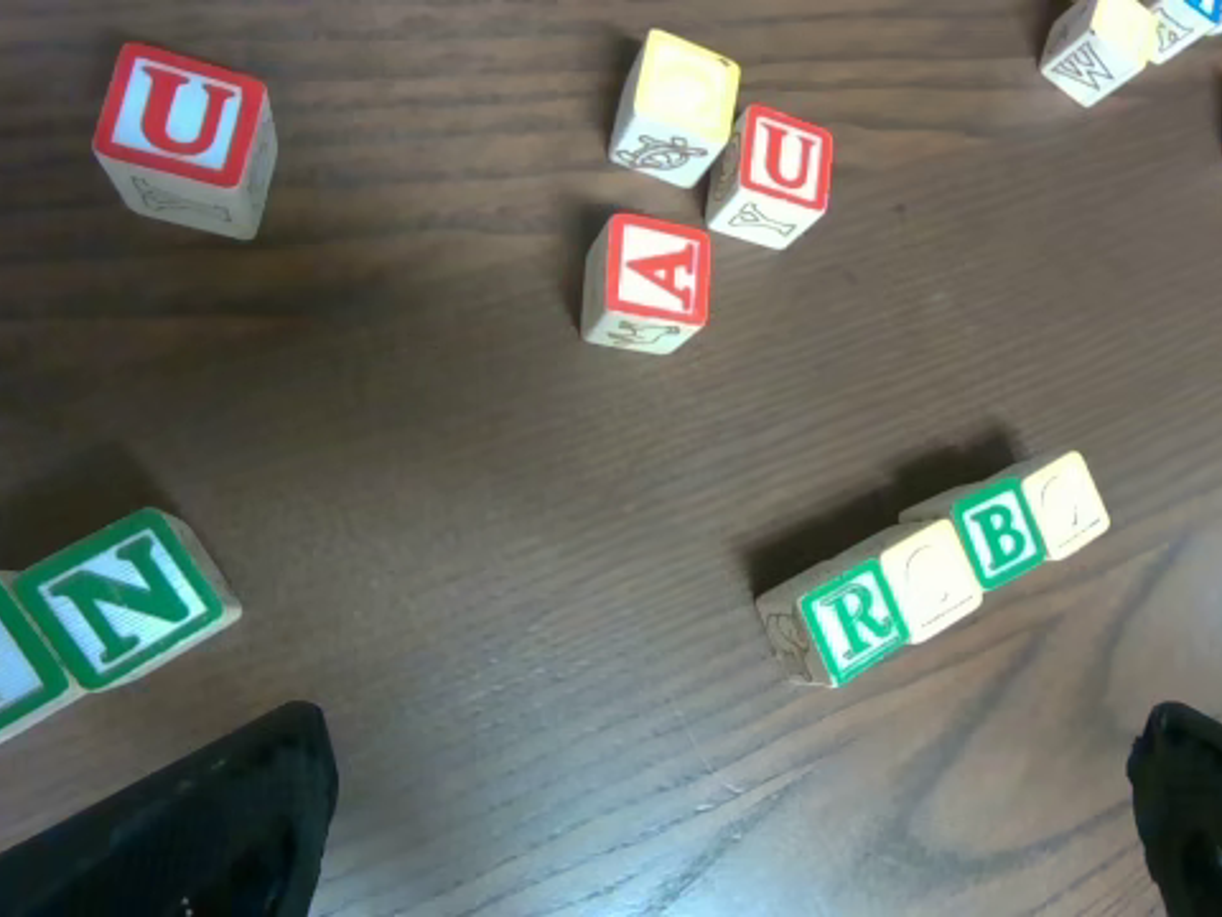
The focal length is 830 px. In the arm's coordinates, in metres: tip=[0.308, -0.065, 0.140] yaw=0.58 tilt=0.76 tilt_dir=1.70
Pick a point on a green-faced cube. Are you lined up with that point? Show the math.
Green-faced cube: at (128, 597)
Where the gripper would land, going straight down: (514, 685)
Gap right in the picture ≈ -0.087 m
Gap up in the picture ≈ 0.021 m
Picture right, in the arm's axes = (cos(yaw), sin(yaw)) = (cos(0.58), sin(0.58)) = (0.836, 0.548)
Picture up, in the arm's axes = (-sin(yaw), cos(yaw)) = (-0.548, 0.836)
Move = gap right × picture right + gap up × picture up = -0.087 × (0.836, 0.548) + 0.021 × (-0.548, 0.836) = (-0.084, -0.030) m
Target = tip + move = (0.308, -0.065) + (-0.084, -0.030) = (0.224, -0.095) m
Length of the move = √((-0.084)² + (-0.030)²) = 0.089 m
Lined up (within 0.02 m)? 0.089 ≥ 0.02, so no
